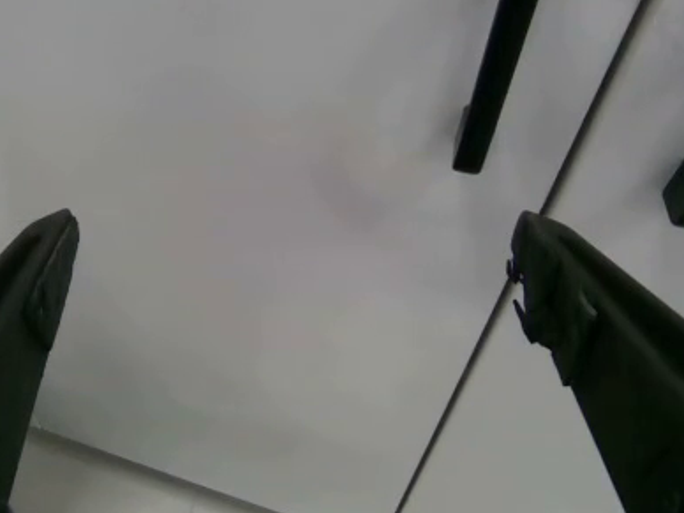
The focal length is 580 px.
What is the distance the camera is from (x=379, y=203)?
249mm

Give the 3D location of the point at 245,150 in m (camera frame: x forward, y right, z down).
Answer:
(0.243, -0.042, -0.045)

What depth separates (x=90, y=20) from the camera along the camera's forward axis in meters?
0.213

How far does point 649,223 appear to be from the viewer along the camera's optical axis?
0.246m

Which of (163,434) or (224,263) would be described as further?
(163,434)

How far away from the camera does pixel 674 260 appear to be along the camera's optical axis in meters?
0.255

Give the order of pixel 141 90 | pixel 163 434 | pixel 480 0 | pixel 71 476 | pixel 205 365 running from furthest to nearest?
pixel 71 476 → pixel 163 434 → pixel 205 365 → pixel 141 90 → pixel 480 0

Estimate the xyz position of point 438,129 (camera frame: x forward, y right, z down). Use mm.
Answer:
(217, 34, -47)

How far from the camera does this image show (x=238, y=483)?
54.2cm

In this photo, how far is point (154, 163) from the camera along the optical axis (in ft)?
0.859

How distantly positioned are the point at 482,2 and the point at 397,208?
0.299 feet

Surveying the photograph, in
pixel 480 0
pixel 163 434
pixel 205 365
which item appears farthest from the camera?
pixel 163 434

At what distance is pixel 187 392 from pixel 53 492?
0.363 m

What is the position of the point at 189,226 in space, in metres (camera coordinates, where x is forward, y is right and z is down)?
(0.289, -0.080, -0.015)

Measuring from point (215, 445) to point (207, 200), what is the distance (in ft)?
0.956

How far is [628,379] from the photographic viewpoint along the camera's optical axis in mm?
92

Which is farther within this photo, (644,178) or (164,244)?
(164,244)

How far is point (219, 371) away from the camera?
1.281 feet

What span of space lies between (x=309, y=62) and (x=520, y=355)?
0.184 metres

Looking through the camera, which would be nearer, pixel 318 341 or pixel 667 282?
pixel 667 282

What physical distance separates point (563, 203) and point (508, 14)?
101 mm

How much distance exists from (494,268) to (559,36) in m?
0.105

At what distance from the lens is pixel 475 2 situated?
180 mm
